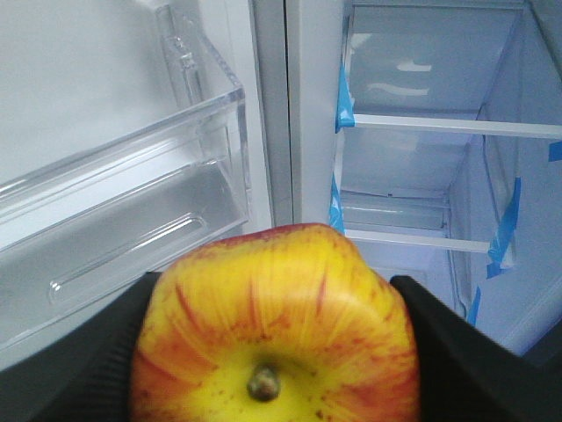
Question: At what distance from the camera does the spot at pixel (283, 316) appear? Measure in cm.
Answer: 8 centimetres

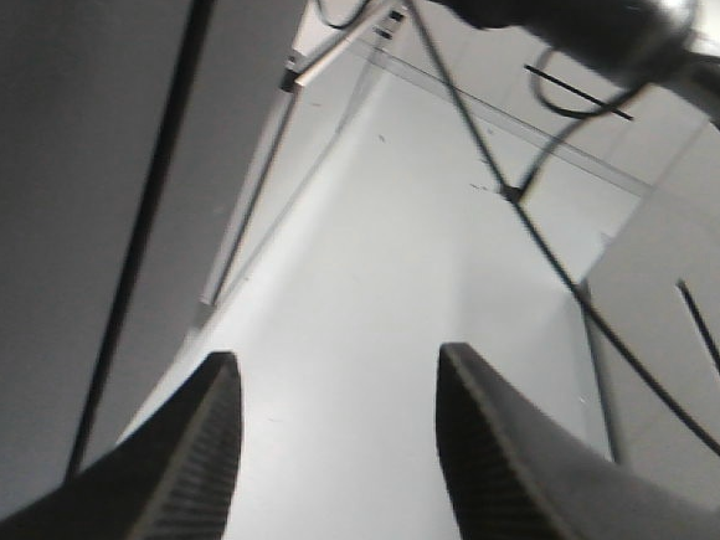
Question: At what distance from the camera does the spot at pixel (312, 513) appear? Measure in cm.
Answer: 131 centimetres

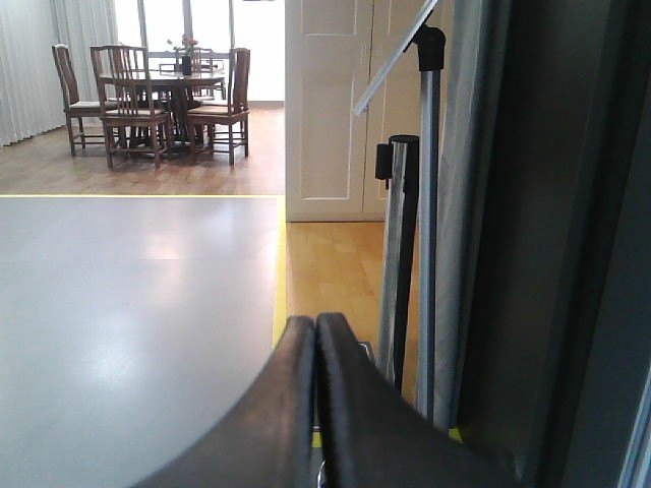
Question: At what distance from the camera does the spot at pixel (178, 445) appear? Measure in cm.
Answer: 138 centimetres

